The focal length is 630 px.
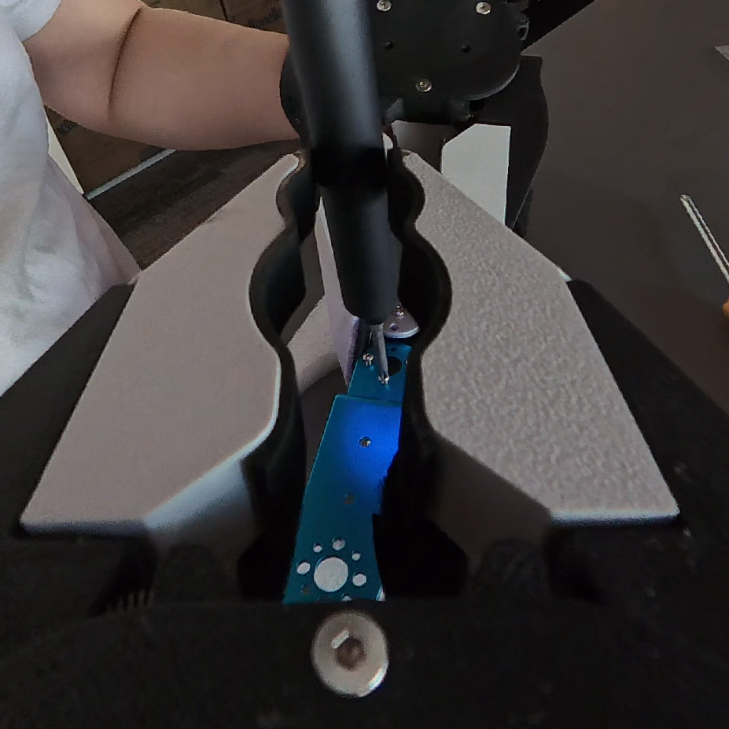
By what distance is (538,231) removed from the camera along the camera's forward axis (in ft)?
1.052

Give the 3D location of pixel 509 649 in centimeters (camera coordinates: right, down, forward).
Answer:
(1.2, 2.1, 5.7)

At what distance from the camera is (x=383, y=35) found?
0.229 metres

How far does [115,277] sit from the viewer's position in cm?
34.8

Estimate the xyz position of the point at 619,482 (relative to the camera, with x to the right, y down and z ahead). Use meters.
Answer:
(0.027, 0.011, 0.072)

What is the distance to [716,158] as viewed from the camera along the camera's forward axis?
13.32 inches

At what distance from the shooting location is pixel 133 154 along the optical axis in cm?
238.6

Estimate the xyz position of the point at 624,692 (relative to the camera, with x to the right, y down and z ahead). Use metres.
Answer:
(0.020, 0.024, 0.055)

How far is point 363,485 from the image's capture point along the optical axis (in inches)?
7.38

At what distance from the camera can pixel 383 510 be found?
0.192 m

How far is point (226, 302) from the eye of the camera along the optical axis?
9.2 cm

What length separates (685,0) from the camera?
482mm
